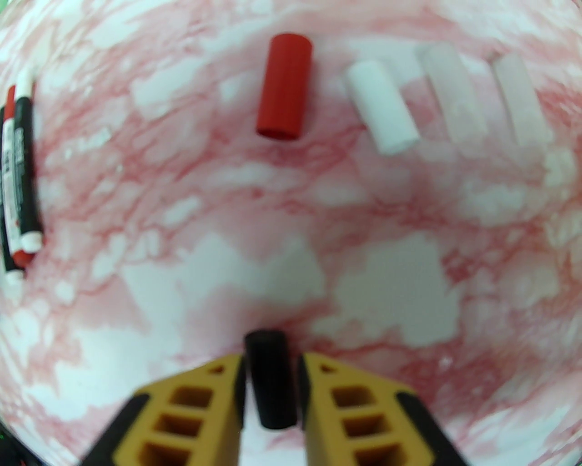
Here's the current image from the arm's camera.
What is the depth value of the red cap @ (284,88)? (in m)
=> 0.094 m
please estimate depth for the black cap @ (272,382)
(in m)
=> 0.092 m
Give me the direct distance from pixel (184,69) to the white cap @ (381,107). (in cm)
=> 8.6 cm
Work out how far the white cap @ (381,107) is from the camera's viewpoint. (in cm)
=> 8.6 cm
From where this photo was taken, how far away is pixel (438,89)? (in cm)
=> 9.2 cm
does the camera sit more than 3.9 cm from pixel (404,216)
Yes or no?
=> Yes
